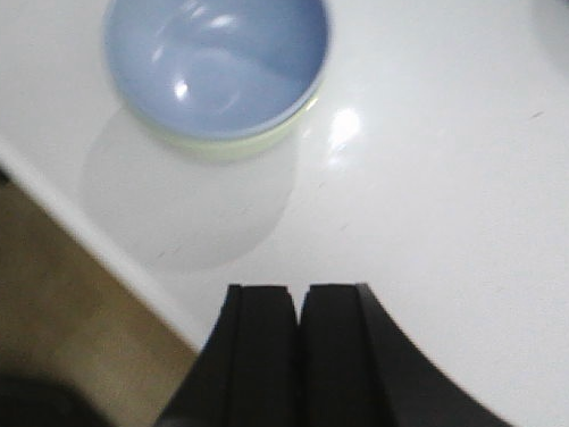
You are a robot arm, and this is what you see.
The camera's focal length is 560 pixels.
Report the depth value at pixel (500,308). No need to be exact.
35cm
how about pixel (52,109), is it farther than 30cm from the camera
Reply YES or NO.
YES
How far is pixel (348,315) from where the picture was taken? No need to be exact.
10cm
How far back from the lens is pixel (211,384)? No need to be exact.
8cm
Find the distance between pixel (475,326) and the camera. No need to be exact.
35cm
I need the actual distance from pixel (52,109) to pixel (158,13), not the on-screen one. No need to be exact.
10cm
